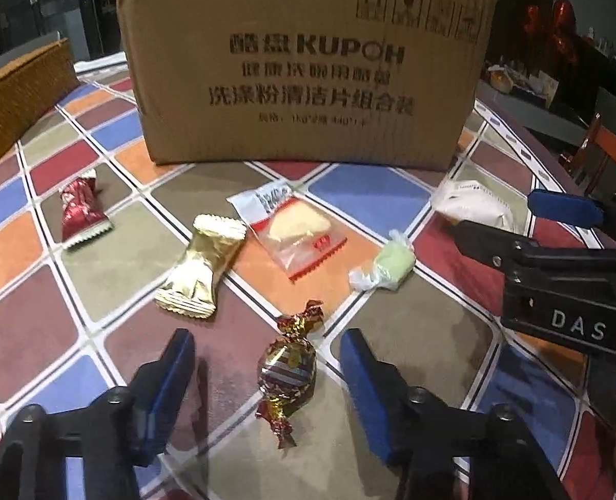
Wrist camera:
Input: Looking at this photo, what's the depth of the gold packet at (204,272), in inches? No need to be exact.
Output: I'd say 6 in.
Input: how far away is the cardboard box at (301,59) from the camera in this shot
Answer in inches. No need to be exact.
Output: Looks like 6 in.
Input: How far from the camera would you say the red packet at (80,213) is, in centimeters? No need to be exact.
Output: The camera is 15 cm from the red packet at (80,213).
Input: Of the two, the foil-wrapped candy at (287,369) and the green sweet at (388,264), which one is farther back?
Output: The green sweet is the farther one.
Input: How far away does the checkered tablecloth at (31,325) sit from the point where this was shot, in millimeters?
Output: Looks like 117 mm.
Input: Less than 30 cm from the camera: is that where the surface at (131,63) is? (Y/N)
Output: Y.
